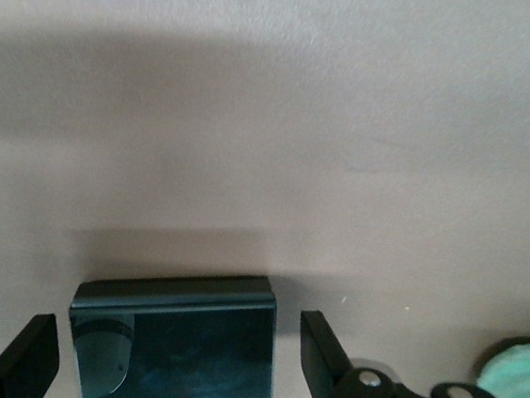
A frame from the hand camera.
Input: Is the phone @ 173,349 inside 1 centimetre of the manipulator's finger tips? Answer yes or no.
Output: No.
